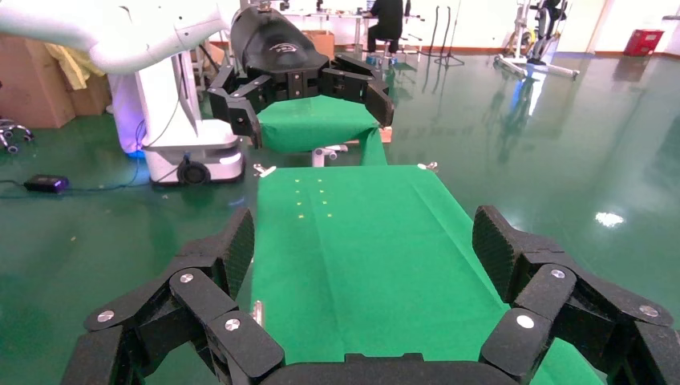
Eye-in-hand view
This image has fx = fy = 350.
- The point at (48, 358): more than 2 ft from the lens or not?
- yes
- distance from camera to the point at (104, 296)?
- 4.5 ft
- Judging by depth only, is the point at (642, 38) nearer to the viewer than the point at (645, 178)?
- no
- Looking at this photo, what's the depth of the point at (500, 37)?
- 16.2 ft
